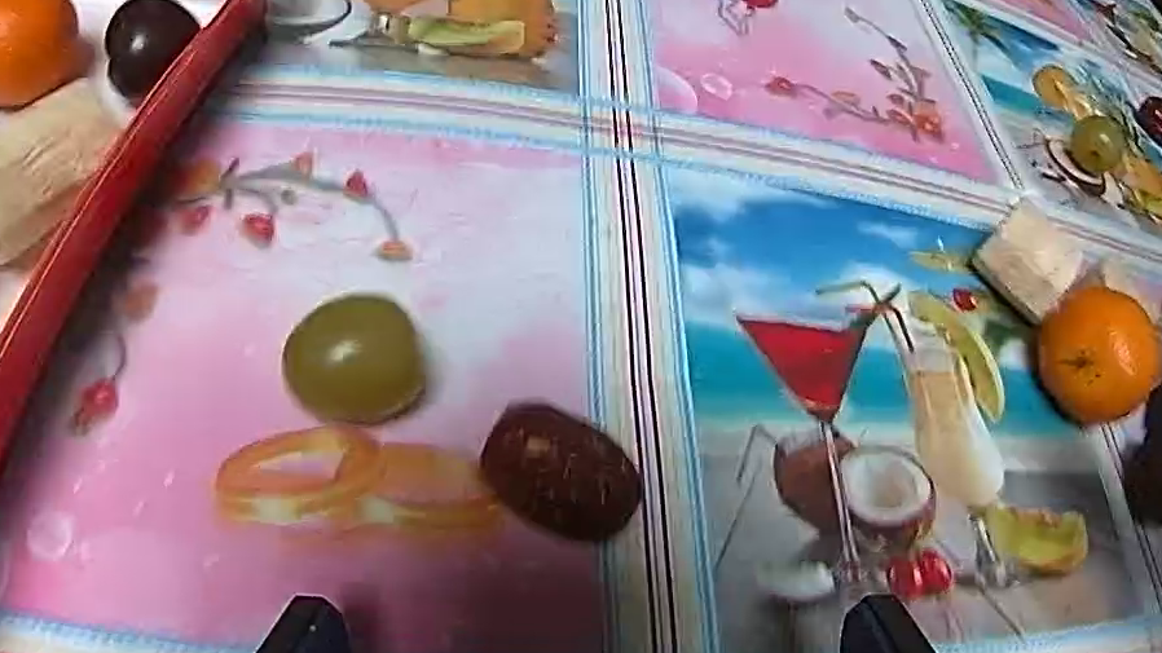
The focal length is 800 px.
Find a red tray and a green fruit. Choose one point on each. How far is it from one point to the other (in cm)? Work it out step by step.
Red tray: at (26, 325), depth ≈ 11.2 cm
Green fruit: at (352, 360), depth ≈ 13.6 cm
Difference in the image plane ≈ 5.6 cm
Depth difference = 13.6 - 11.2 = 2.4 cm
Distance = sqrt(difference in the image plane^2 + depth difference^2) = sqrt(5.6^2 + 2.4^2) = 6.1 cm
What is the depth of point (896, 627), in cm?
10.1
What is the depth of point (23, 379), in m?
0.118
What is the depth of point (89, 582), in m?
0.120
